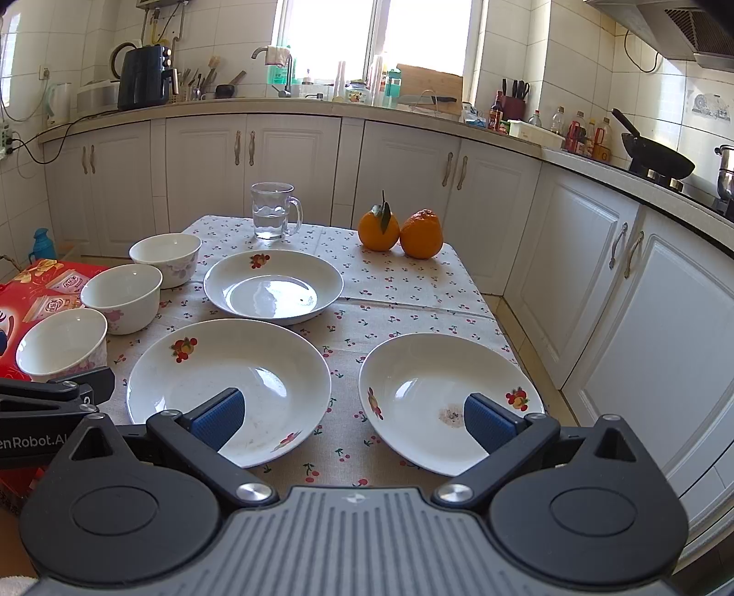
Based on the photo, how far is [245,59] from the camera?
1.326 metres

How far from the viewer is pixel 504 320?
57.66 inches

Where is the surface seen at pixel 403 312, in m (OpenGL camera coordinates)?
(0.064, 0.003, -0.459)

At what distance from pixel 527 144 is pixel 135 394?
1.421 metres

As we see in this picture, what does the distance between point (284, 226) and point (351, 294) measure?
0.222m

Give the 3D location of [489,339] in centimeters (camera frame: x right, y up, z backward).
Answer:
(17.9, -3.2, -43.3)

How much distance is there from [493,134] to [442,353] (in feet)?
3.684

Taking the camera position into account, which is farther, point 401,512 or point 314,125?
point 314,125

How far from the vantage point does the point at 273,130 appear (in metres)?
1.144

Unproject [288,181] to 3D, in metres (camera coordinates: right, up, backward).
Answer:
(-0.265, 0.528, -1.259)

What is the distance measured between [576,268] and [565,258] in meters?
0.080

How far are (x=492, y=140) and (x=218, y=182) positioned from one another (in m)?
1.101

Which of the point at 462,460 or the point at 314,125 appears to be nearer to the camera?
the point at 462,460

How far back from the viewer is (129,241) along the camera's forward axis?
137.6 cm

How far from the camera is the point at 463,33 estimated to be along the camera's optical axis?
131.2 cm

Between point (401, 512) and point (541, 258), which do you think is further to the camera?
point (541, 258)

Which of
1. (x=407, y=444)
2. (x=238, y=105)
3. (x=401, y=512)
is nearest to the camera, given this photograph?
(x=401, y=512)

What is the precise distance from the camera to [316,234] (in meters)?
0.662

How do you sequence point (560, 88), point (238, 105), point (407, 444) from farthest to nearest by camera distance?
point (560, 88)
point (238, 105)
point (407, 444)

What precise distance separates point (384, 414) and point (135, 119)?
1515mm

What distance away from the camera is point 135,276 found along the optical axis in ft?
1.215

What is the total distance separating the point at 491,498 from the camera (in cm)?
5.6

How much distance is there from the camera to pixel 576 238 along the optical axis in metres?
0.960
